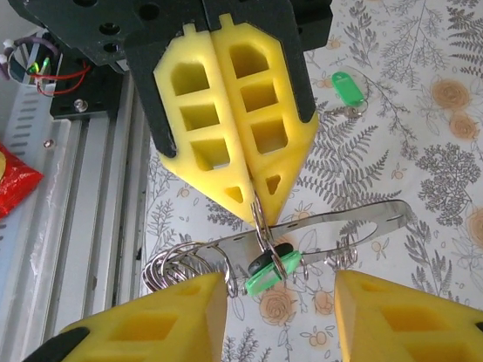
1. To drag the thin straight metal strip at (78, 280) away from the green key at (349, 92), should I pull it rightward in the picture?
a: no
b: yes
a
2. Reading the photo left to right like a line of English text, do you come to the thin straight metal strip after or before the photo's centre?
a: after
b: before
b
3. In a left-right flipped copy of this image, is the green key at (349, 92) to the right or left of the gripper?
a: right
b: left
b
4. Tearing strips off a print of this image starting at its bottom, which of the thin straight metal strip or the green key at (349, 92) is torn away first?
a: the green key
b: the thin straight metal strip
b
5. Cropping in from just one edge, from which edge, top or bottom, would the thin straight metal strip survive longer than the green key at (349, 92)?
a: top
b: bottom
a
